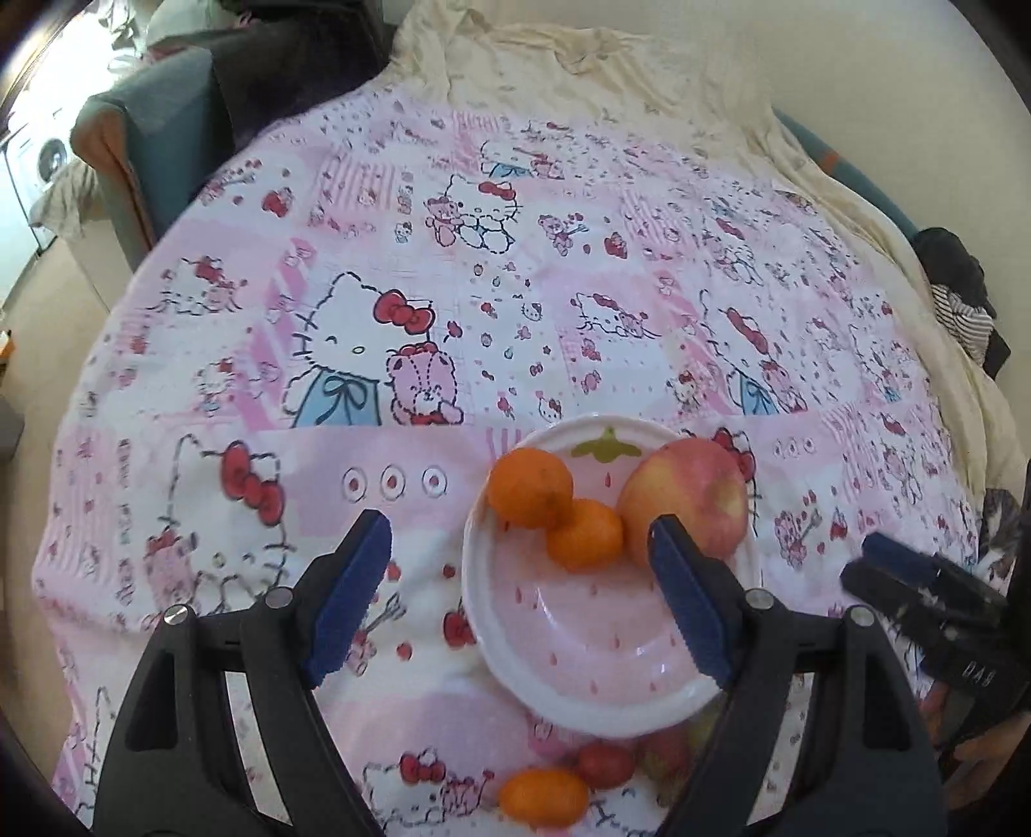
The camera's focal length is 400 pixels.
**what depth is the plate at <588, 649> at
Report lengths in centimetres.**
19.8 centimetres

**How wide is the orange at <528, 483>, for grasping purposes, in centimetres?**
4.3 centimetres

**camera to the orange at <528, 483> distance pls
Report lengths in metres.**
0.187 metres

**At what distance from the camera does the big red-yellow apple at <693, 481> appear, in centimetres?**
18.9 centimetres

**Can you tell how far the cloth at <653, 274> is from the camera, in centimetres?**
35.7 centimetres

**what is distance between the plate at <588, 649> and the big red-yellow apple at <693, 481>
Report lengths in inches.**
4.5 inches

